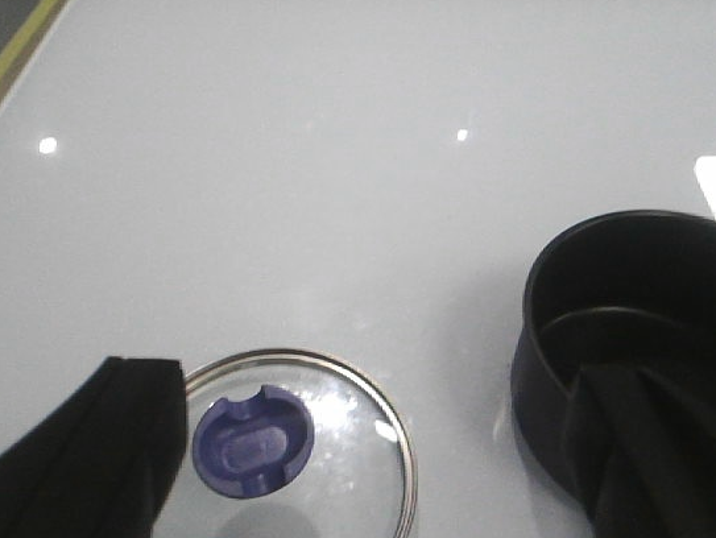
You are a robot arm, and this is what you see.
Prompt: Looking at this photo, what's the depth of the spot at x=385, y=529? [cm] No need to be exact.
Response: 36

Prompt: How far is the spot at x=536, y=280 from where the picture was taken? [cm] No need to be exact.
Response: 37

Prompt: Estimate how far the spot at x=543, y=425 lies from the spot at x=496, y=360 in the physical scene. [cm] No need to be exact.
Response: 8

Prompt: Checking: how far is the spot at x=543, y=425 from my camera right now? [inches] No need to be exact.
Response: 14

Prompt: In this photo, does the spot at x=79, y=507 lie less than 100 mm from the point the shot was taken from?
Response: Yep

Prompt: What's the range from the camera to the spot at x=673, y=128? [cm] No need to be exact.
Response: 59

